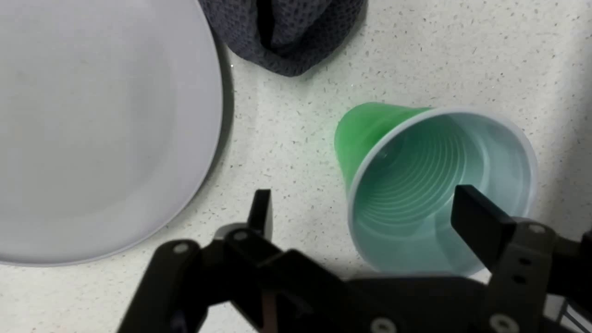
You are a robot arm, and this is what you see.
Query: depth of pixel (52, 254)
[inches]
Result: Approximately 10.2 inches.
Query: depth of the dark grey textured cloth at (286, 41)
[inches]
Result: Approximately 7.9 inches.
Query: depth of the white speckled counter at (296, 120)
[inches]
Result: Approximately 10.1 inches.
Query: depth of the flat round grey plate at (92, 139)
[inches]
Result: Approximately 9.5 inches.
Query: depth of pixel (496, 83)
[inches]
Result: Approximately 10.4 inches.
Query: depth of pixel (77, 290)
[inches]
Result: Approximately 11.2 inches.
